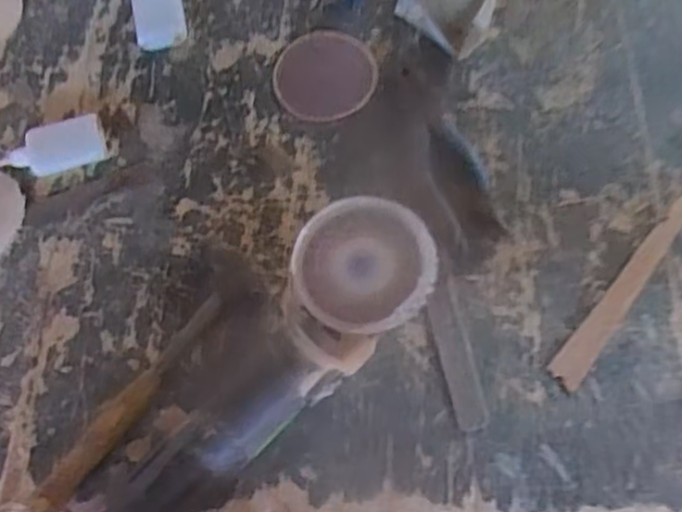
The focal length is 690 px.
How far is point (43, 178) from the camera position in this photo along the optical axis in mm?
617

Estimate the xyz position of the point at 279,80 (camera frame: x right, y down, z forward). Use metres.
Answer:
(-0.057, -0.164, 0.645)

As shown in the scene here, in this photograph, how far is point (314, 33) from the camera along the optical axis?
0.661 meters

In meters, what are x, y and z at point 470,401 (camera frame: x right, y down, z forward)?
(0.099, 0.111, 0.531)

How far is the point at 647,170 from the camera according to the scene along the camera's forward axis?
23.22 inches

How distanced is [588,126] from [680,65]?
0.112m

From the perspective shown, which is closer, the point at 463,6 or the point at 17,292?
the point at 17,292

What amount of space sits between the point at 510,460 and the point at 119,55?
0.504 metres

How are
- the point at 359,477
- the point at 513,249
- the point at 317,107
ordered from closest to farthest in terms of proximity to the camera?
the point at 359,477 → the point at 513,249 → the point at 317,107

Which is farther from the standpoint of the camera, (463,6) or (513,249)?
(463,6)

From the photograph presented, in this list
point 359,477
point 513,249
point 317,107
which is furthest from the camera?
point 317,107

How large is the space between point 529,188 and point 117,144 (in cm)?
36.9

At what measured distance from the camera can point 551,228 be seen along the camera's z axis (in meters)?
0.575

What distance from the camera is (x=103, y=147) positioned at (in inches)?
24.65

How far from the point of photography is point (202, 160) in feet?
2.036

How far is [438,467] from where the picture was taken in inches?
20.26

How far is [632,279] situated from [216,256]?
0.339 m

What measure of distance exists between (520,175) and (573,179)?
0.045 meters

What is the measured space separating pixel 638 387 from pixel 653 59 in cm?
30.4

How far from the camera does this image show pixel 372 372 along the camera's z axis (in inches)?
21.46

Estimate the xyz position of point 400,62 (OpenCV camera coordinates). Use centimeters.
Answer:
(5.5, -17.9, 63.9)

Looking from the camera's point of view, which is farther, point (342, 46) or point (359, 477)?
point (342, 46)

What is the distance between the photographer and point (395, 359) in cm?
54.7
